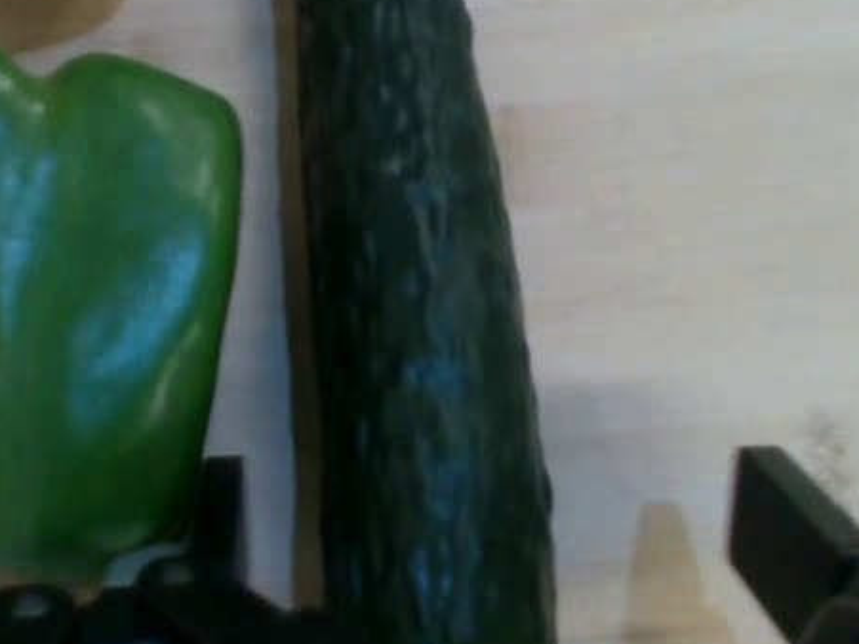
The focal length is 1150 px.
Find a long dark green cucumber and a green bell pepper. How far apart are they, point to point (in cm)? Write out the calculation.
Long dark green cucumber: pixel (437, 547), depth ~ 17.6 cm
Green bell pepper: pixel (18, 239), depth ~ 15.6 cm
Offset in the image plane ~ 7.5 cm
Depth offset = 17.6 - 15.6 = 2.0 cm
Total distance = sqrt(offset in the image plane**2 + depth offset**2) = sqrt(7.5**2 + 2.0**2) = 7.8 cm
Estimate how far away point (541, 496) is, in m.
0.187
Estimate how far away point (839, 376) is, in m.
0.230
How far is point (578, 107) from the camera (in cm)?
24.9
